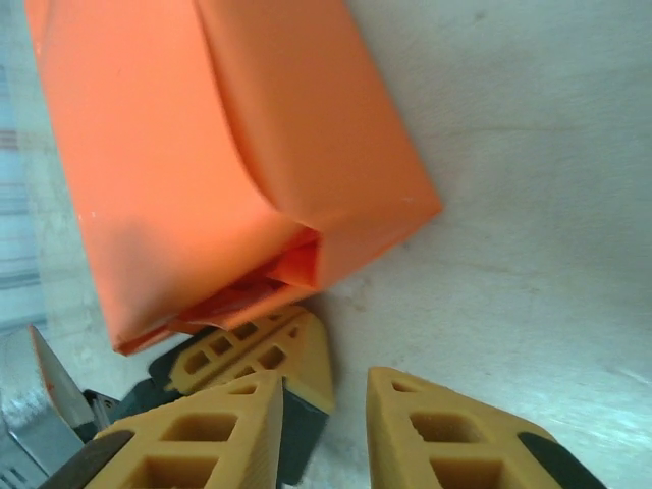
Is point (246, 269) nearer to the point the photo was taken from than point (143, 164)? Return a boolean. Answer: true
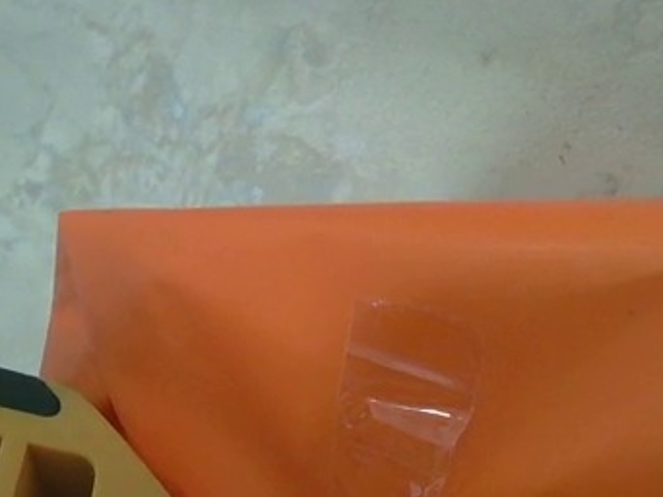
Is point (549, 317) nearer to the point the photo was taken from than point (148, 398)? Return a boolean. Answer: true
